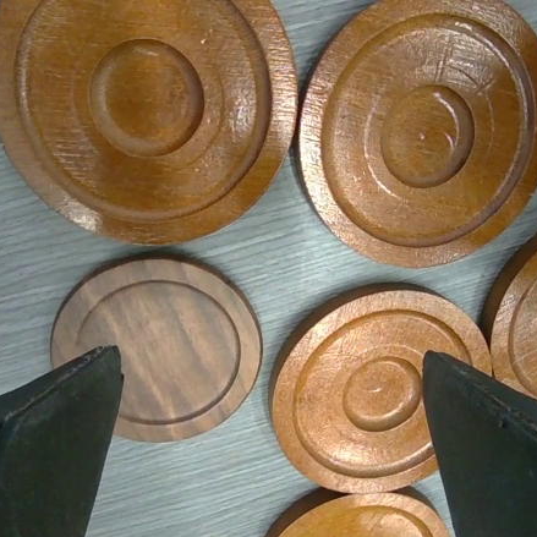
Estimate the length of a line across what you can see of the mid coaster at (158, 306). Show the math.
Real size ~ 8.7 cm
Edge pixels: (97, 274), (226, 416)
Size in pixels = sqrt((226 - 97)**2 + (416 - 274)**2) = 192 px
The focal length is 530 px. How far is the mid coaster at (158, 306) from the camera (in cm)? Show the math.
Distance from the camera = focal length * real size / size in pixels = 530 * 8.7 / 192 = 24.0 cm
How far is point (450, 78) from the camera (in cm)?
21.0
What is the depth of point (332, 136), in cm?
20.9
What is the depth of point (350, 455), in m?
0.26
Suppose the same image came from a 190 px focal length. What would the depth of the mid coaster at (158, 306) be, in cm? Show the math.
Distance from the camera = focal length * real size / size in pixels = 190 * 8.7 / 192 = 8.6 cm
